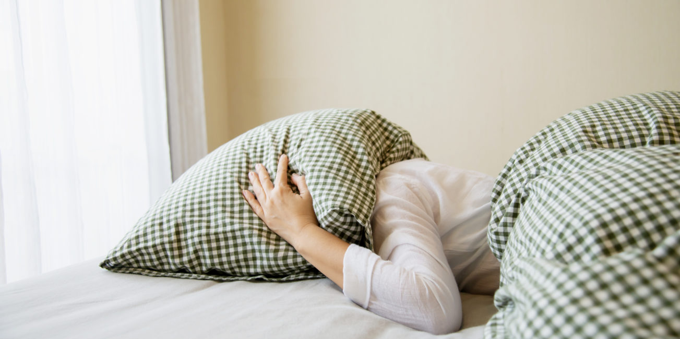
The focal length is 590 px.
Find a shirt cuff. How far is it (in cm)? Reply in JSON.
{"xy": [358, 274], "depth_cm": 98.4}
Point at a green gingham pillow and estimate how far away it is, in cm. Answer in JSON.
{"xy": [230, 224], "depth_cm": 107.7}
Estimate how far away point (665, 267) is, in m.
0.63
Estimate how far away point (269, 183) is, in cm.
113.7
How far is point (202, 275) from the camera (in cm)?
110.5
